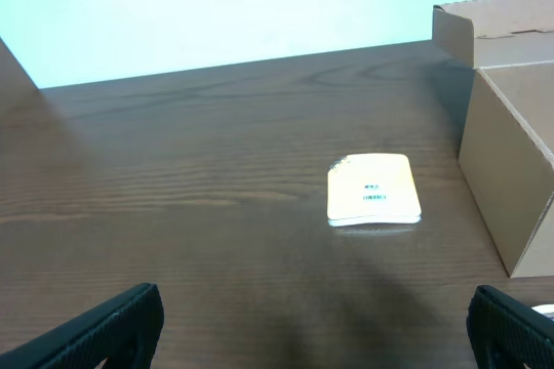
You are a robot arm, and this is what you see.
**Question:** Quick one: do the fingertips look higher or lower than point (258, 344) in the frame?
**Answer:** higher

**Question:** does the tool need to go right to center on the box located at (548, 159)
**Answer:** yes

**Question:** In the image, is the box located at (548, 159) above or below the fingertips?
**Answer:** above

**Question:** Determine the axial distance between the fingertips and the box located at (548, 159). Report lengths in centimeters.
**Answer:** around 9.7 cm

